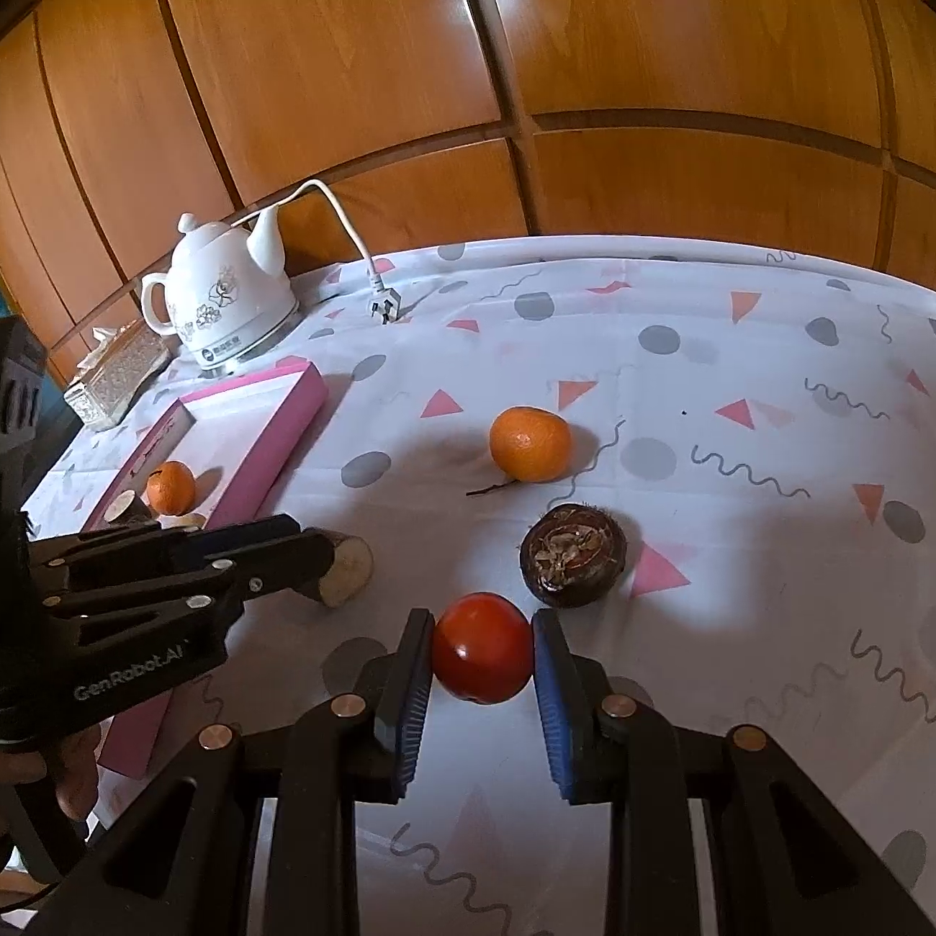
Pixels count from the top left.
1. Judging by the image, how wide do you think the dark round fruit near column 572, row 554 is in m? Leave out the unit.
0.043
2. Judging by the image, how wide do you think the orange near column 528, row 440 is in m? Leave out the unit.
0.039
3. Which sits further from the lens, the white electric kettle or the dark round fruit near column 572, row 554?
white electric kettle
4. Find which of the orange near column 528, row 440 and the red tomato lies farther from the camera.
orange
